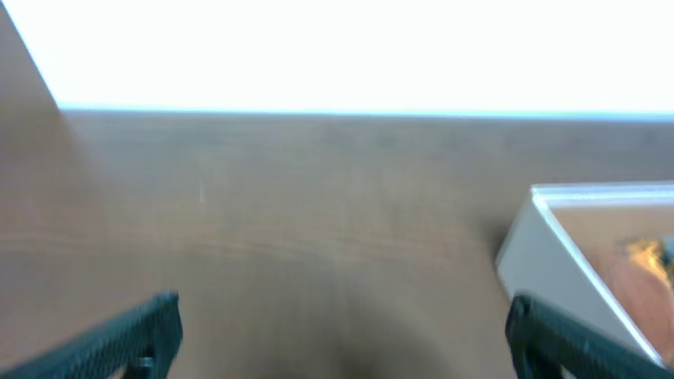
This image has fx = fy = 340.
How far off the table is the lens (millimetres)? ~281mm
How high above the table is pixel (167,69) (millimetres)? ~78mm
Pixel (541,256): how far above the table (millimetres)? ~70mm
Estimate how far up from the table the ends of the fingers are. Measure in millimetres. ~196mm
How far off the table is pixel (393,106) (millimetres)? ~17mm
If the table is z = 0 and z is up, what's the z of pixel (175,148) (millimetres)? ~0mm
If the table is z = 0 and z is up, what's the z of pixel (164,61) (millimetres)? ~91mm
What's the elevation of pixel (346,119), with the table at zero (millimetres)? ~0mm
